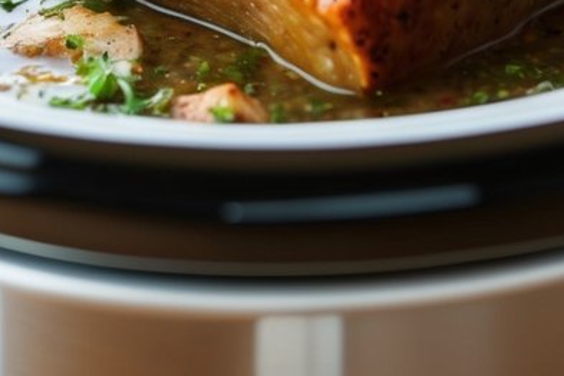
> What's the camera depth reading for the chunk of vegetable near (75,36)? A rough figure will do. Write numbers in words.
seventy-two centimetres
